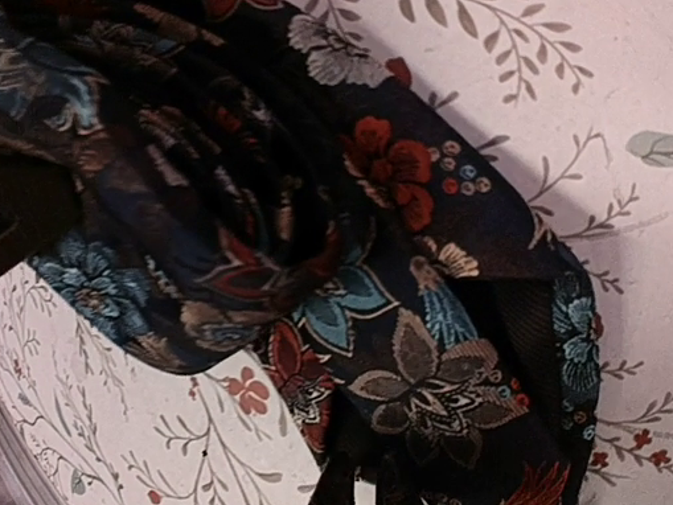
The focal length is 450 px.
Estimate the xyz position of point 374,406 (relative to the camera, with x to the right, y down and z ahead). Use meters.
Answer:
(0.008, 0.032, 0.089)

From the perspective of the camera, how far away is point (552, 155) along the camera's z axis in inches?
3.10

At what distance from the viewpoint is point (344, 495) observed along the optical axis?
7.5cm

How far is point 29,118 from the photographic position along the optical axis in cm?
6.2

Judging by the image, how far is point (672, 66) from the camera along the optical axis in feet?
0.209

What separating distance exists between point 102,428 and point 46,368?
2.61 inches

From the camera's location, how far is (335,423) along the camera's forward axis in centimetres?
10.0

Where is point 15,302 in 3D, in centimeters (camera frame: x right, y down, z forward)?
(-20.8, 3.4, 24.0)

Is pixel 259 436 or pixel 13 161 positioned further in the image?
pixel 259 436

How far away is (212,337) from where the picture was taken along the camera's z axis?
9.1cm

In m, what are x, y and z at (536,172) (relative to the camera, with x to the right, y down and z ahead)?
(0.039, -0.015, 0.081)

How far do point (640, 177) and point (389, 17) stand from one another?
0.215ft

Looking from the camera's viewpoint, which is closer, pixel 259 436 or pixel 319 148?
pixel 319 148

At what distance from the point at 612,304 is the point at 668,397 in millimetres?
23

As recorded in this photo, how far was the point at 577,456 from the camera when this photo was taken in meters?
0.075

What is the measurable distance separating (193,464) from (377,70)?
141 mm

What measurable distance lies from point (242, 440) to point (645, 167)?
12.8 centimetres

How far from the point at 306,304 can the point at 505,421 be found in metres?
0.045

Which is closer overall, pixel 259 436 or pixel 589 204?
pixel 589 204

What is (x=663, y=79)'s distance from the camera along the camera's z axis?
0.214ft

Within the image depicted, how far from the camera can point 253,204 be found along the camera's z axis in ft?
0.251
